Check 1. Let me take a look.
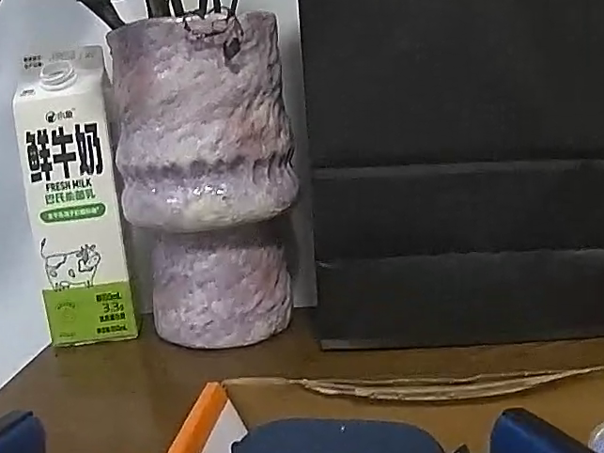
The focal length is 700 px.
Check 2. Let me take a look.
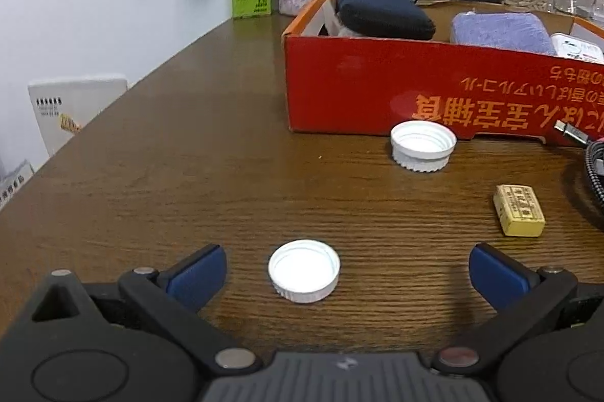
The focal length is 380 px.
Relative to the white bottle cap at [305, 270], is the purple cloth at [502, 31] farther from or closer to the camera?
farther
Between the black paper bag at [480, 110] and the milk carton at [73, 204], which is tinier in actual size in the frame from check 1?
the milk carton
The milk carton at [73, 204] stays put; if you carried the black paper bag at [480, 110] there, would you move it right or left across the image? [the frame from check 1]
left
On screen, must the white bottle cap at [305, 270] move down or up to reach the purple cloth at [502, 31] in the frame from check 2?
up
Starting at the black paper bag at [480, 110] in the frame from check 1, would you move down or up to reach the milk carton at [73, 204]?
down
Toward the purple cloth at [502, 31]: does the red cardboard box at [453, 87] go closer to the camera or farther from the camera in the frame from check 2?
farther
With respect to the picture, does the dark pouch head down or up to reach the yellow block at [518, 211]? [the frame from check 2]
down
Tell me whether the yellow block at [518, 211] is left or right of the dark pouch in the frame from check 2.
right
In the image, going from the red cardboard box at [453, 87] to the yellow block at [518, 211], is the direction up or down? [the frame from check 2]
down
